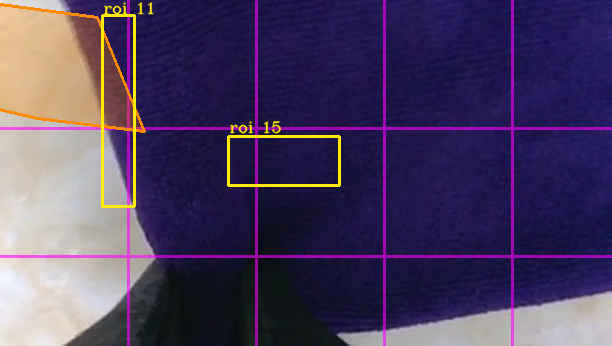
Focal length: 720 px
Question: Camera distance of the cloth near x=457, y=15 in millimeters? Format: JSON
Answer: {"estimate_mm": 129}

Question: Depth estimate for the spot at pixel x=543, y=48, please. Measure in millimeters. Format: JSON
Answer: {"estimate_mm": 134}

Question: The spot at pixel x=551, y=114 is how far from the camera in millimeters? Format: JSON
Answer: {"estimate_mm": 139}

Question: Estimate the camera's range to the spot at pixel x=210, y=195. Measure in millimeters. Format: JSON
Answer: {"estimate_mm": 127}

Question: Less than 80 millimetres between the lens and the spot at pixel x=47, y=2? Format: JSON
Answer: {"estimate": false}

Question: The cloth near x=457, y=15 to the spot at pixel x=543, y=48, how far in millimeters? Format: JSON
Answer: {"estimate_mm": 18}

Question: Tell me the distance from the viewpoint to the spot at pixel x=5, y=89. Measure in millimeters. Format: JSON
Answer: {"estimate_mm": 130}

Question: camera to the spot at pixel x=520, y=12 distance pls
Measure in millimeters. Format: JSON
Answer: {"estimate_mm": 131}

